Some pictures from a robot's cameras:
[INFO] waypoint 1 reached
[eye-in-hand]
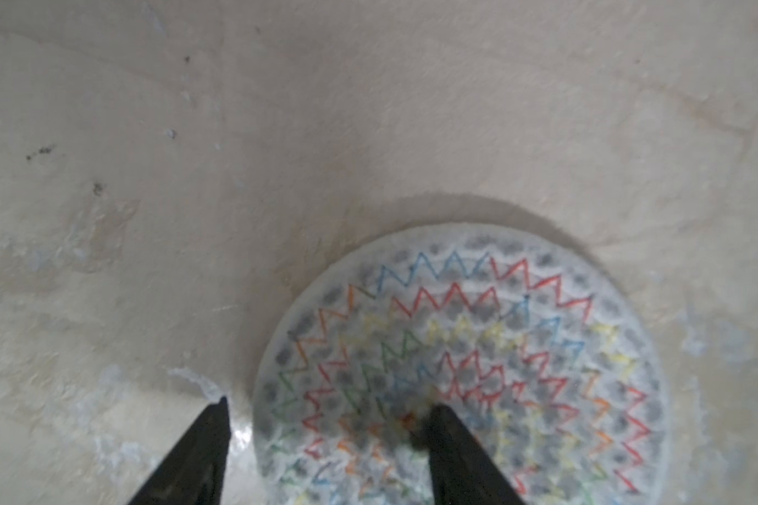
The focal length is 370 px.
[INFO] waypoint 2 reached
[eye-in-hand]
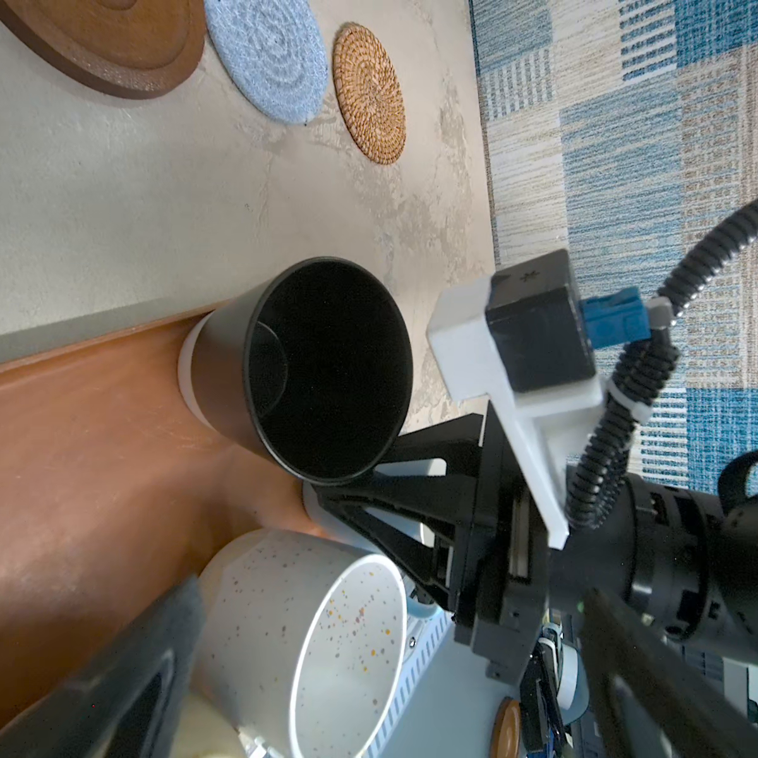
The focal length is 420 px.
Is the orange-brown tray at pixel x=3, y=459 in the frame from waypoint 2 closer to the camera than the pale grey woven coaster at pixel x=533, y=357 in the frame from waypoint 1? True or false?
False
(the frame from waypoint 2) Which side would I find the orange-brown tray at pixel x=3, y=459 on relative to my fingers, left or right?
Left
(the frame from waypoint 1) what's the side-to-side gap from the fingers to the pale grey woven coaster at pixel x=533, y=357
6 cm right
